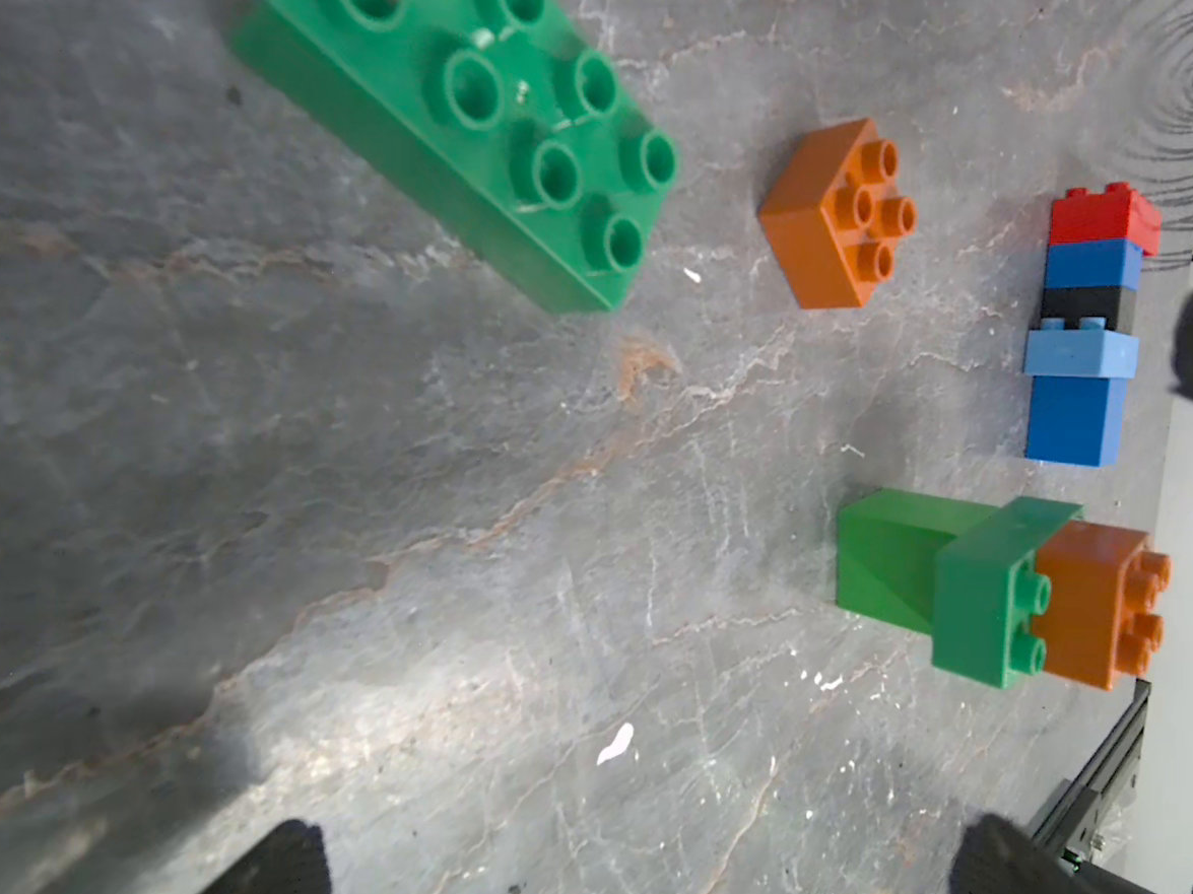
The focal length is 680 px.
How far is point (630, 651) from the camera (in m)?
0.160
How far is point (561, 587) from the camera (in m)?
0.143
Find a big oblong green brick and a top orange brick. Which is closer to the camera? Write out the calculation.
Big oblong green brick: at (409, 29), depth ~ 9.0 cm
Top orange brick: at (836, 215), depth ~ 16.4 cm
Comparison: 9.0 < 16.4
Closer to the camera: big oblong green brick
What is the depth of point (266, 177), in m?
0.097
